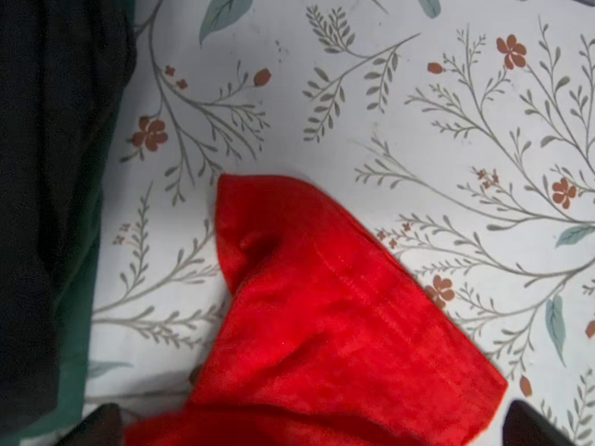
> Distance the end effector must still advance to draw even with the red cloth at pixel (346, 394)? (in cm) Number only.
5.1
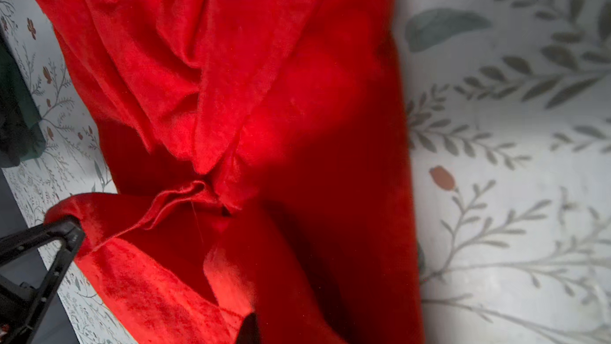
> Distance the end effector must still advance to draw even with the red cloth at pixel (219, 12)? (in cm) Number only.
6.0
